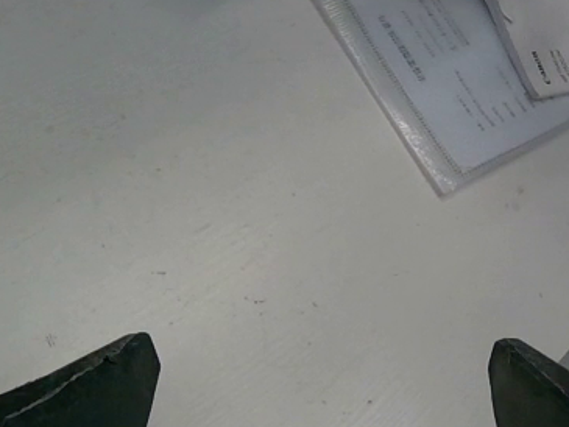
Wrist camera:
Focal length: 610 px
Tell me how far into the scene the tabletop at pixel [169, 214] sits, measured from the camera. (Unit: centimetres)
36.2 cm
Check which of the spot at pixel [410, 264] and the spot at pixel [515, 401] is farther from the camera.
the spot at pixel [410, 264]
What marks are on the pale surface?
small dark specks and scuffs
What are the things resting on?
a pale, flat surface
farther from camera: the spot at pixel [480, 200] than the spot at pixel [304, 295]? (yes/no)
yes
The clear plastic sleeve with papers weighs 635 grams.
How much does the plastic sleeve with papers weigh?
635 grams
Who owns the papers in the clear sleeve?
The photo can't show who owns them.
